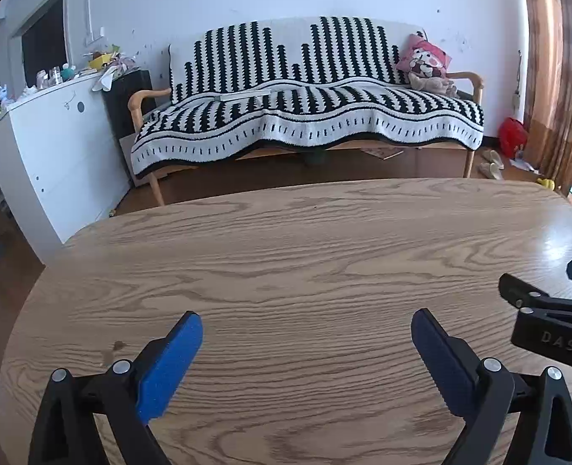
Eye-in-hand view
Of the pink cushion and the spot at 206,344, which sits deeper in the scene?

pink cushion

I want to know how far the black-and-white striped blanket near 303,106 is from the camera. Give it in centimeters.

92.5

What's the as-the-crow-flies distance from the spot at 339,44 to the oval wooden table near 303,261 (centimeters)?

146.5

